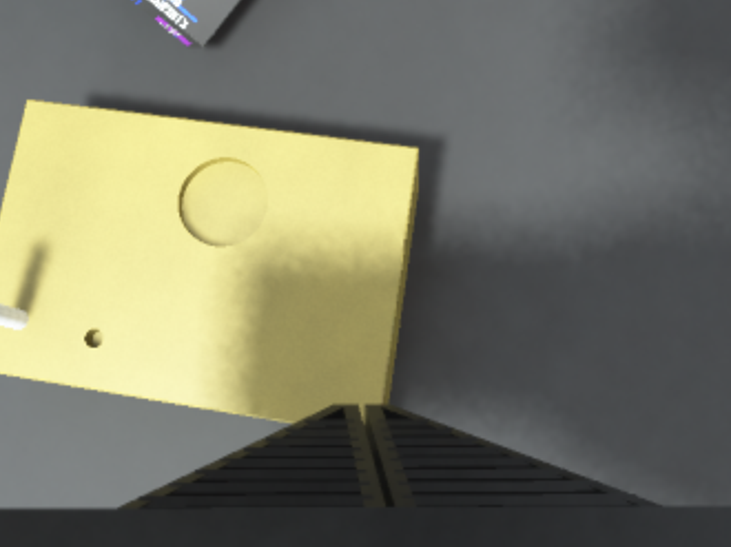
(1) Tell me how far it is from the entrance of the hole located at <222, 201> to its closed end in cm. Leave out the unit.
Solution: 0.5
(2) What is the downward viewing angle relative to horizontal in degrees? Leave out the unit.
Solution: 81
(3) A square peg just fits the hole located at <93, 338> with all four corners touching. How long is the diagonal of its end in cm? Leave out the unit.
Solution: 0.5
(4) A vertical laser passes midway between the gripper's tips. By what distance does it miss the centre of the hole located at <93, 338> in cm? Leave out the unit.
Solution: 7.6
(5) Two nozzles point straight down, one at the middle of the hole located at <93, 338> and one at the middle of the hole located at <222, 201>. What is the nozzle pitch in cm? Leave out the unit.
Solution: 4.7
